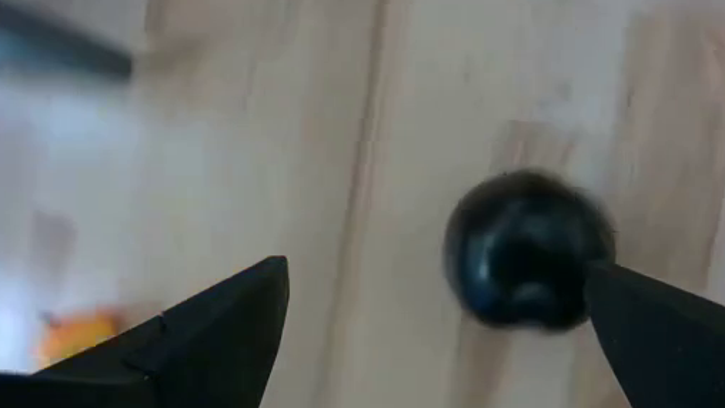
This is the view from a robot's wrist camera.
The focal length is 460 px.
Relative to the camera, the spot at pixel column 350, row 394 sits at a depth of 20.1 cm.
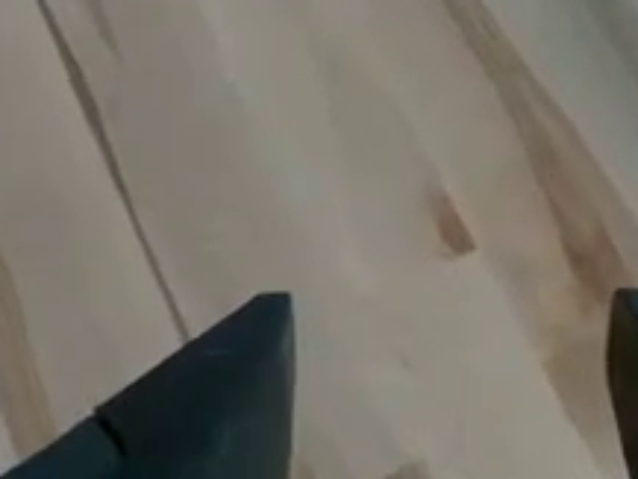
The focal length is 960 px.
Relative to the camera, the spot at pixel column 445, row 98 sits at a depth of 28.9 cm.
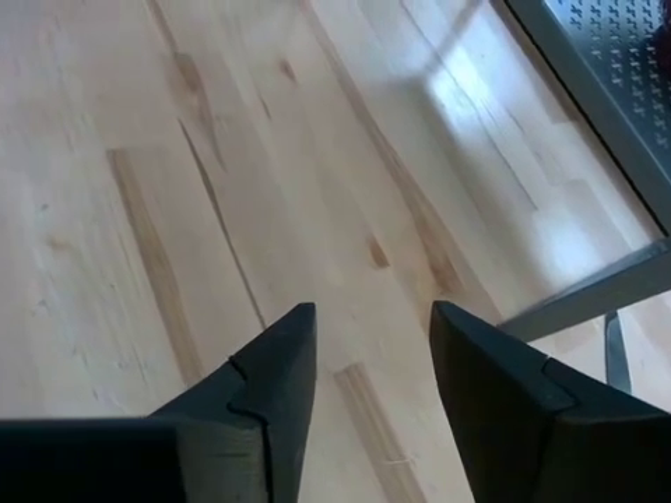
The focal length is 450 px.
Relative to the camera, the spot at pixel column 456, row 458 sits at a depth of 23.9 cm.
